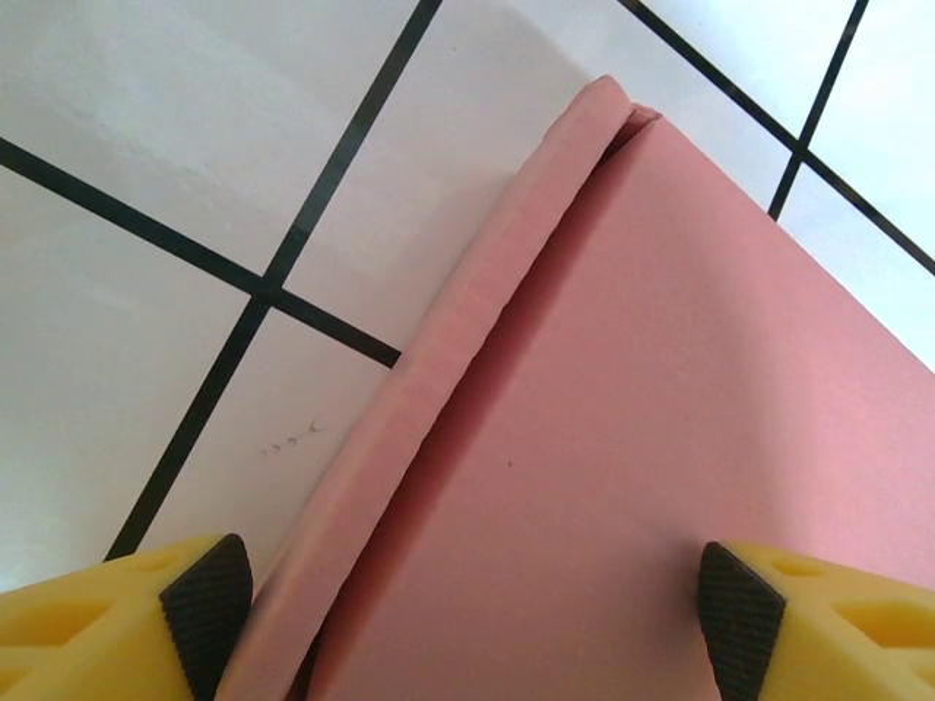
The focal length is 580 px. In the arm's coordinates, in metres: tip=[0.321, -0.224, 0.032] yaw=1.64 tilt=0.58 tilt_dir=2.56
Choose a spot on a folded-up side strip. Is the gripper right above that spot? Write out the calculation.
Folded-up side strip: at (440, 367)
Going straight down, the gripper lands at: (473, 564)
Gap right in the image ≈ -0.009 m
Gap up in the image ≈ 0.033 m
Image right, in the arm's axes = (cos(yaw), sin(yaw)) = (cos(1.64), sin(1.64)) = (-0.069, 0.998)
Image up, in the arm's axes = (-sin(yaw), cos(yaw)) = (-0.998, -0.069)
Move = gap right · image right + gap up · image up = -0.009 · (-0.069, 0.998) + 0.033 · (-0.998, -0.069) = (-0.032, -0.011) m
New position = tip + move = (0.321, -0.224) + (-0.032, -0.011) = (0.289, -0.235) m
Length of the move = √((-0.032)² + (-0.011)²) = 0.034 m
Lined up (within 0.02 m)? 0.034 ≥ 0.02, so no
